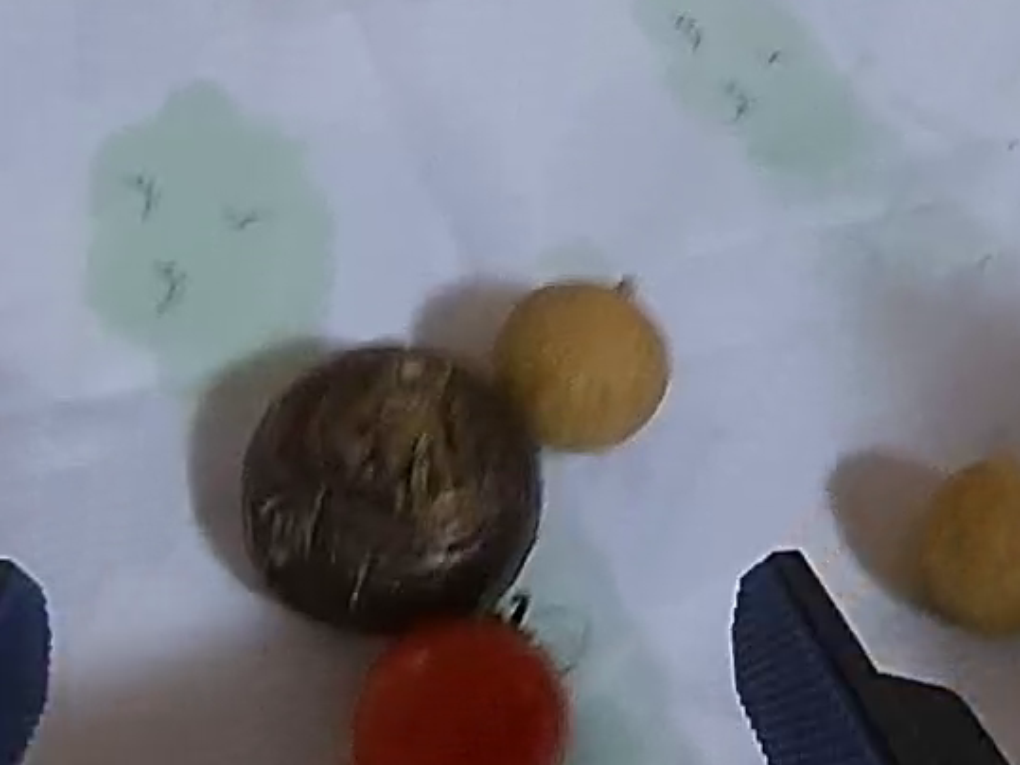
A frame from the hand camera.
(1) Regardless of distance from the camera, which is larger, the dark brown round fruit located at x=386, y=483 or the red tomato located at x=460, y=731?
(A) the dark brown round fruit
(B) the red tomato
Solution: A
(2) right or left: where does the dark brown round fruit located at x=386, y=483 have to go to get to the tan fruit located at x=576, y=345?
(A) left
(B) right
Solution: B
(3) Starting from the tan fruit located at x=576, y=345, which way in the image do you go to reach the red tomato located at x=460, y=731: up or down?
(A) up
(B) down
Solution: B
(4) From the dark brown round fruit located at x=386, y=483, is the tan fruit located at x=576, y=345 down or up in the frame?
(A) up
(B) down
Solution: A
